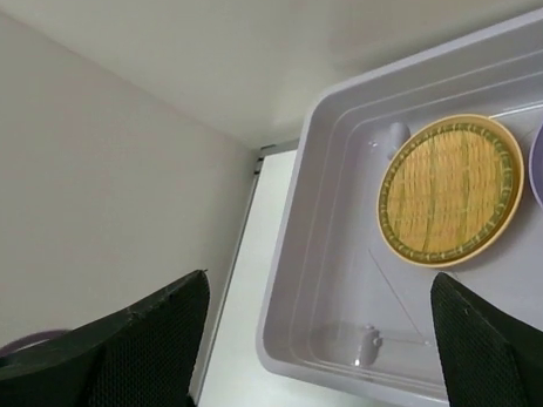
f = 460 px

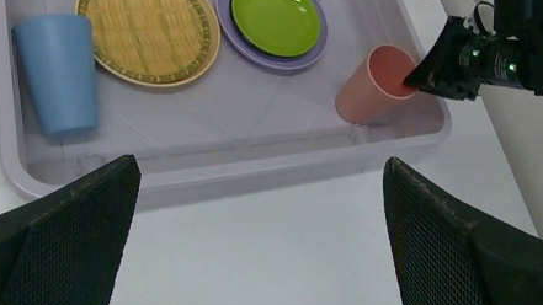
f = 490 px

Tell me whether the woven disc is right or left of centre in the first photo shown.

Right.

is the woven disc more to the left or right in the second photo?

Left.

